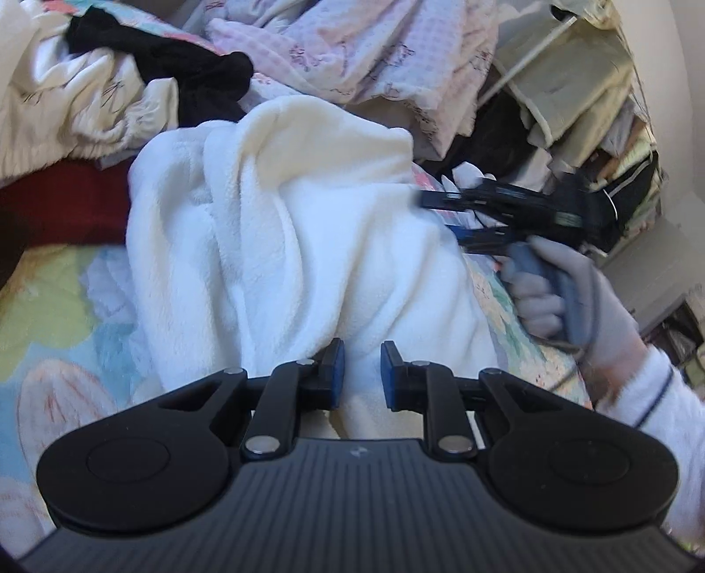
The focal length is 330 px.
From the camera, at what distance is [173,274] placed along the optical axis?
14.1 centimetres

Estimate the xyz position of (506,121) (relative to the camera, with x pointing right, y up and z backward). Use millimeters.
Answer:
(588, 609, -1093)

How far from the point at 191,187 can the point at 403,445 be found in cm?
17.9

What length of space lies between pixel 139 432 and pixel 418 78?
2.586 ft

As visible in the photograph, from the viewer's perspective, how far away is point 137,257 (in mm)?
138

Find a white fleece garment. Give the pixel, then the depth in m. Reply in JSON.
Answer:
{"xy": [282, 229], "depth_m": 0.168}

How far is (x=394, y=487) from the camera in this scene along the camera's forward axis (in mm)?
50

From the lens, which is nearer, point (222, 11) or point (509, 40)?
point (222, 11)

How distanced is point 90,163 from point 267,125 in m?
0.135

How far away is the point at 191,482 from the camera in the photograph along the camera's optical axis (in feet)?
0.152

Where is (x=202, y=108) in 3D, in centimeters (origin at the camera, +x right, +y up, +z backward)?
(-14.9, 16.3, -26.3)

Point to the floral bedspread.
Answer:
(57, 318)

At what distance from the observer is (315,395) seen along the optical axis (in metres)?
0.090

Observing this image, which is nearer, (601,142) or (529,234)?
(529,234)

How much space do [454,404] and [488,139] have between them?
1278mm

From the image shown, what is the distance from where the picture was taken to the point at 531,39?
0.935 m

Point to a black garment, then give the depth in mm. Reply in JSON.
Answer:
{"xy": [194, 66], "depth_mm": 277}

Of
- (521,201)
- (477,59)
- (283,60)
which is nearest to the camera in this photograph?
(521,201)

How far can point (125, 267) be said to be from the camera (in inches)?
6.24

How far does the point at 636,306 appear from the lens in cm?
225.3
